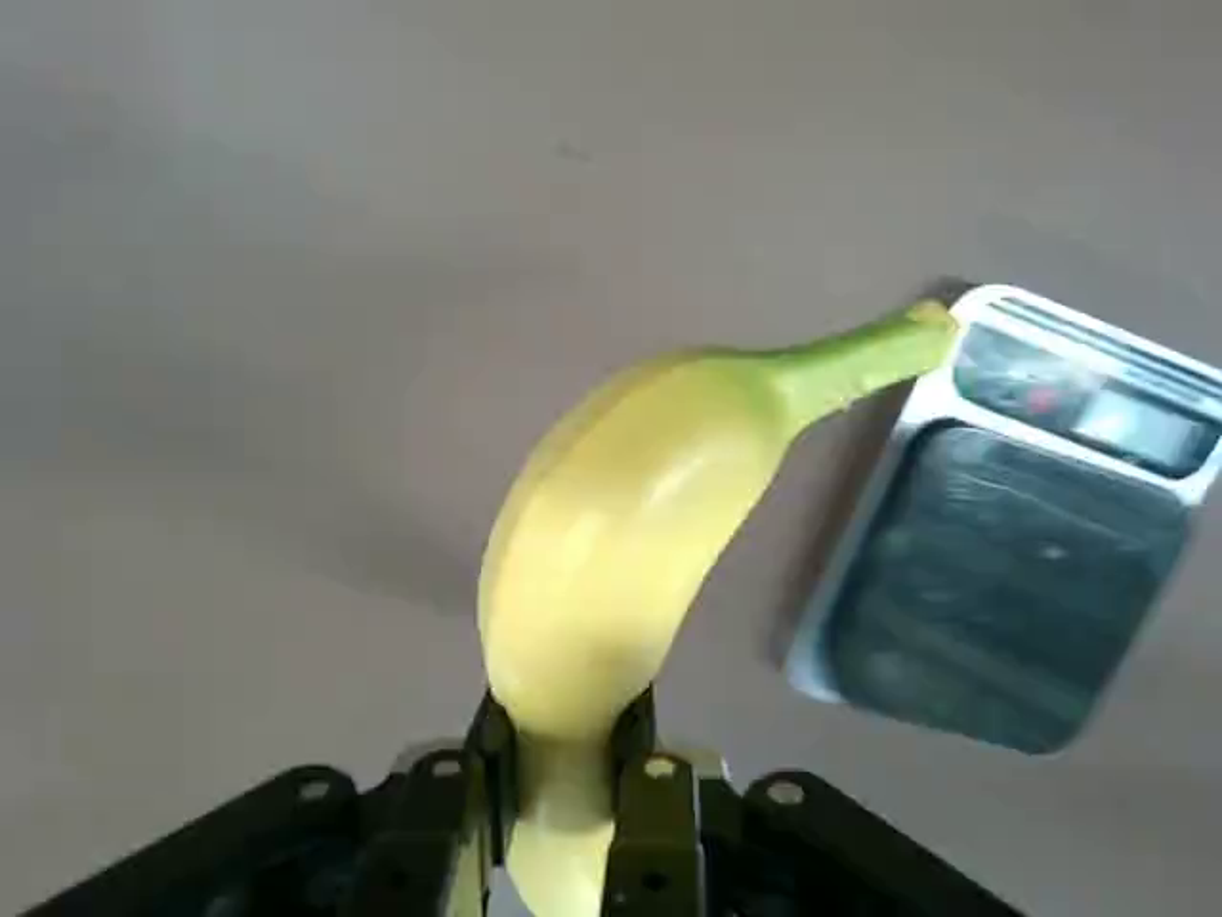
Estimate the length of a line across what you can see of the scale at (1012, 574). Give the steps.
Real size: about 20.1 cm
Edge pixels: (911, 723), (1110, 325)
Size in pixels = sqrt((1110 - 911)^2 + (723 - 325)^2) = 445 px
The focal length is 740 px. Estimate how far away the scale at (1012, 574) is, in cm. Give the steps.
Distance from the camera = focal length * real size / size in pixels = 740 * 20.1 / 445 = 33.4 cm
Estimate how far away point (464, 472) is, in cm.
33.2
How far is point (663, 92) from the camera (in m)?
0.293
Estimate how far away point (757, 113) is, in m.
0.297
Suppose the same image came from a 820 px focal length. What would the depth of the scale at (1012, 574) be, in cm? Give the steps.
Distance from the camera = focal length * real size / size in pixels = 820 * 20.1 / 445 = 37.0 cm
